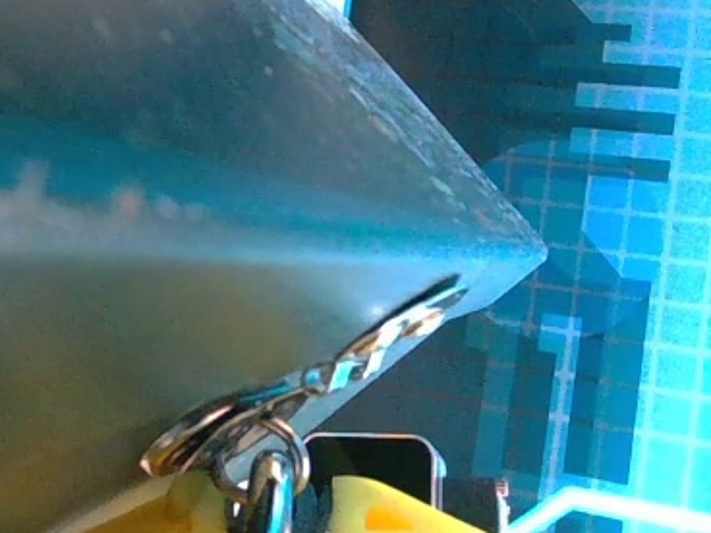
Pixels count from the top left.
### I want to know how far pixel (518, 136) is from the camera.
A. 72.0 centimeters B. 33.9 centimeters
A

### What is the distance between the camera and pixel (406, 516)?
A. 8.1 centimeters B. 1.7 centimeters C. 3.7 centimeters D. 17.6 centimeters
A

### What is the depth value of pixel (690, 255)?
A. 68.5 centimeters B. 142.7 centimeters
A

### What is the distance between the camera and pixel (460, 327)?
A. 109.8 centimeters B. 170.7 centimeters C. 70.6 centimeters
C

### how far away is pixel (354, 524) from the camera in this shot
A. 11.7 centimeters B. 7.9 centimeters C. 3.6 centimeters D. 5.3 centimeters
B

